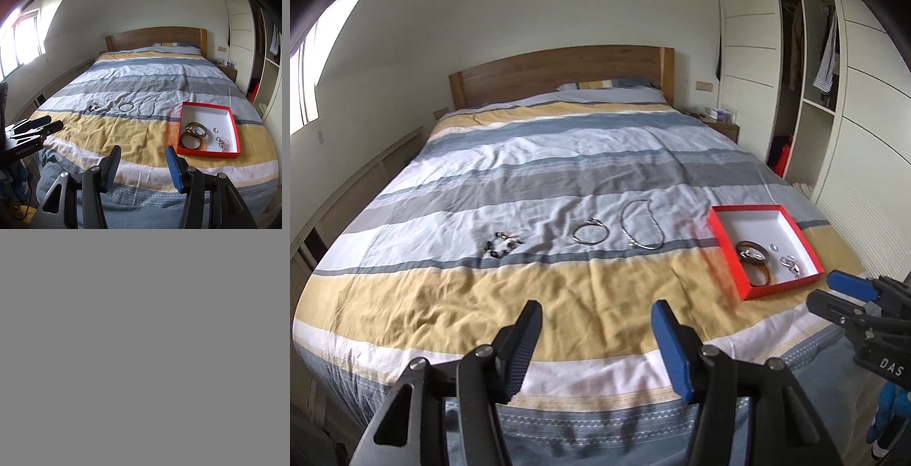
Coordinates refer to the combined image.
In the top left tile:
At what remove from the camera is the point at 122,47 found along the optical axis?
171.1 cm

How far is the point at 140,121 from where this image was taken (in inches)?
16.23

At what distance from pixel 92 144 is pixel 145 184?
0.22 metres

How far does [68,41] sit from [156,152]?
223.0 cm

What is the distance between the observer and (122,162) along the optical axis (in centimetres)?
29.2

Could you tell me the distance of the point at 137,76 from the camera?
0.76 metres

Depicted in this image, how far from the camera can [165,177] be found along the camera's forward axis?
0.798 feet

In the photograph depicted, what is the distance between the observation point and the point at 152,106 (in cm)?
46.4

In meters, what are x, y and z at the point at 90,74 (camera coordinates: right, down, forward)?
(-0.630, -0.539, 1.094)

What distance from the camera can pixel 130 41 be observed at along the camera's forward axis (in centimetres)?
159.8

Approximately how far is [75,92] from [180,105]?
793mm

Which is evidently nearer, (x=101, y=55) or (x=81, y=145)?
(x=81, y=145)

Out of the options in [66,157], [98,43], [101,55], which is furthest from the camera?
[98,43]

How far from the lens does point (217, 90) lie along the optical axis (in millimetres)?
490

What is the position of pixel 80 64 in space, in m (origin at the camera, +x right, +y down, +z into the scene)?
(-1.257, -1.111, 1.690)

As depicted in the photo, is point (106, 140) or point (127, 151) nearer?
point (127, 151)

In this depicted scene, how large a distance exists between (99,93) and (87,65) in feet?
6.12
